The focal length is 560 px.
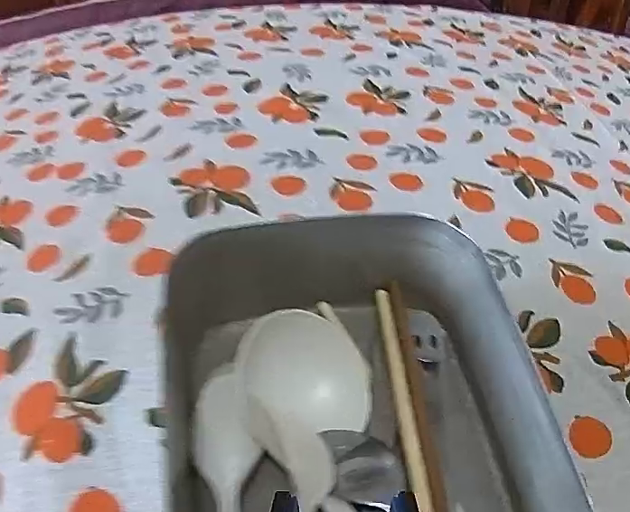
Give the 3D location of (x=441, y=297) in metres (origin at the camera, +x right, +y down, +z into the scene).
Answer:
(0.057, 0.018, 0.245)

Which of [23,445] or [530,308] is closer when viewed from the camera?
[23,445]

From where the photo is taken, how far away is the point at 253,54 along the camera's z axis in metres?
0.489

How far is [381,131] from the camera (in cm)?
38.7

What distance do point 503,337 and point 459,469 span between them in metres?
0.055

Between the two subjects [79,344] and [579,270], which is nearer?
[79,344]

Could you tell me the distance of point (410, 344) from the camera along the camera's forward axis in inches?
8.96

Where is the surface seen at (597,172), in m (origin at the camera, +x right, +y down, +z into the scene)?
(0.205, -0.070, 0.372)

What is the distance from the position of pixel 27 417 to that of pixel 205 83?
314mm

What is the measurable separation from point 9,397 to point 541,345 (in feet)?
0.823

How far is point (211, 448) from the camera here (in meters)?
0.187

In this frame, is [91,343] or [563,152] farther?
[563,152]

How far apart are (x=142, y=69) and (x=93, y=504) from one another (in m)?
0.397

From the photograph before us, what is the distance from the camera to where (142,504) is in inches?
7.33

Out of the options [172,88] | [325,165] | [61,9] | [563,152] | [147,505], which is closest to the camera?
[147,505]

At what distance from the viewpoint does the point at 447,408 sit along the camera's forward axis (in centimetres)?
21.9

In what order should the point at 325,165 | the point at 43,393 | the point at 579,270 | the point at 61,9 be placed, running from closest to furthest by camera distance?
the point at 43,393, the point at 579,270, the point at 325,165, the point at 61,9

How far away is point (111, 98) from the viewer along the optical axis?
430mm

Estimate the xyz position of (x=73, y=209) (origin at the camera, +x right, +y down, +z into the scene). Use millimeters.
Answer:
(-147, -34, 319)

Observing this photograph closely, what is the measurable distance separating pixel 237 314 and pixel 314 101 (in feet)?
0.752

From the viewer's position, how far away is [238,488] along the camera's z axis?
0.178 metres

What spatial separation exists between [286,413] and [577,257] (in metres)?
0.201

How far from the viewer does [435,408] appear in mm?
219
